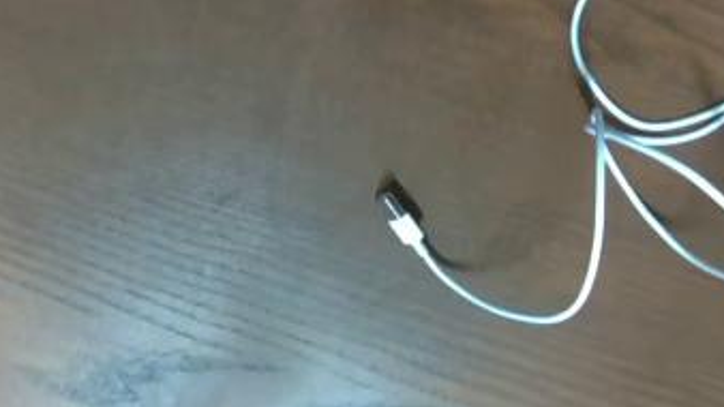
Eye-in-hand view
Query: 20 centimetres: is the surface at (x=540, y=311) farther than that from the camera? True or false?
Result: True.
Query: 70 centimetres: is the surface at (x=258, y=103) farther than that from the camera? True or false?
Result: False.
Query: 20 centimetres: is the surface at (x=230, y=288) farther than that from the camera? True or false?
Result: True.
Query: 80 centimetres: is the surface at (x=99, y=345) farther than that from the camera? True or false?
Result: False.
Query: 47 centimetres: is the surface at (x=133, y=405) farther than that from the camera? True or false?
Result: False.
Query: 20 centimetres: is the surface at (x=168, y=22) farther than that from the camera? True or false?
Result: True.
